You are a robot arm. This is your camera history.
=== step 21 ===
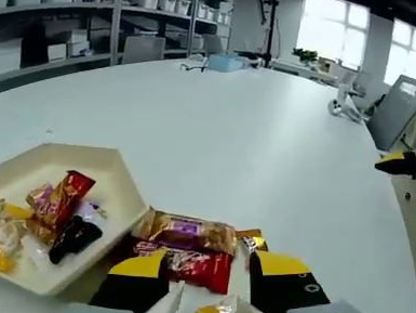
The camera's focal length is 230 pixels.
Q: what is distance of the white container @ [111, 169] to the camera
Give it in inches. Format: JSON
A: {"value_in": 9.9}
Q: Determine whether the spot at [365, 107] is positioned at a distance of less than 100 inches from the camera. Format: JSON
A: {"value": false}
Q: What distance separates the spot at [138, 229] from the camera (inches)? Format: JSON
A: {"value_in": 7.3}
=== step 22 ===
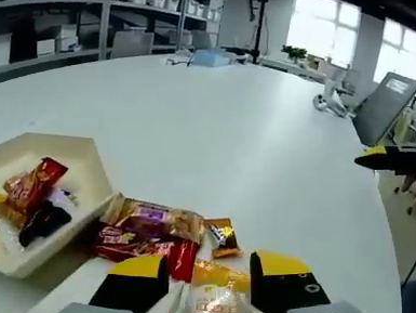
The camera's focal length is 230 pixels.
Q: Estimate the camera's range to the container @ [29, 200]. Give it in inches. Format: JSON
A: {"value_in": 5.5}
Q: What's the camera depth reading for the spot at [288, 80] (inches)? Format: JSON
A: {"value_in": 45.5}
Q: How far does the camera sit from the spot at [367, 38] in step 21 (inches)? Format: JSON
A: {"value_in": 145.3}
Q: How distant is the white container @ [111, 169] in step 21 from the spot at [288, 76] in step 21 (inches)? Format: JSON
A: {"value_in": 54.5}
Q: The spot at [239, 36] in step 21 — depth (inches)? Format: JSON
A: {"value_in": 189.2}
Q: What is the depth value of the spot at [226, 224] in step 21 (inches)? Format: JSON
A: {"value_in": 8.3}
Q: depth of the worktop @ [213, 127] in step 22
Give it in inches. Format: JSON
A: {"value_in": 16.4}
